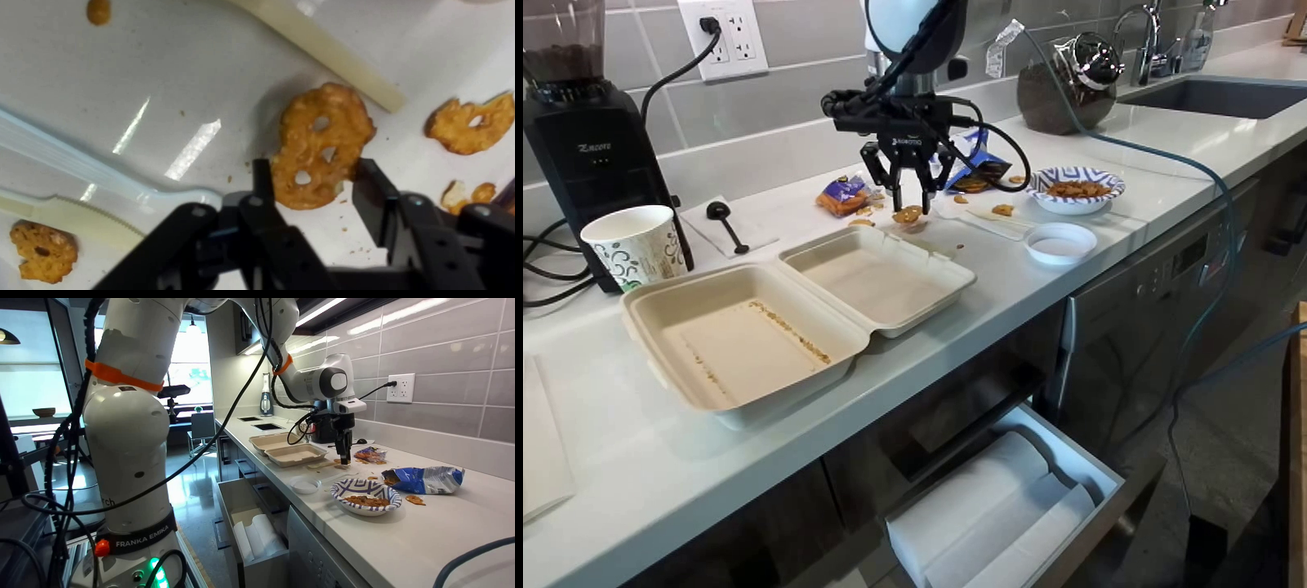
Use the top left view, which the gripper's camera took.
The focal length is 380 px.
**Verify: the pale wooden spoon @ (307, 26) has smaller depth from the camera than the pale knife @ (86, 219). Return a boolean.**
True

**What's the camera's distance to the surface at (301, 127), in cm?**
15.6 cm

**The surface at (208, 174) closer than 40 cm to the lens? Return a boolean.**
True

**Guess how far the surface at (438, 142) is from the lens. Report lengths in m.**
0.193 m

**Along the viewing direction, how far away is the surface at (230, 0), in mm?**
152 mm

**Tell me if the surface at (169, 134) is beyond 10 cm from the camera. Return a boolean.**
True

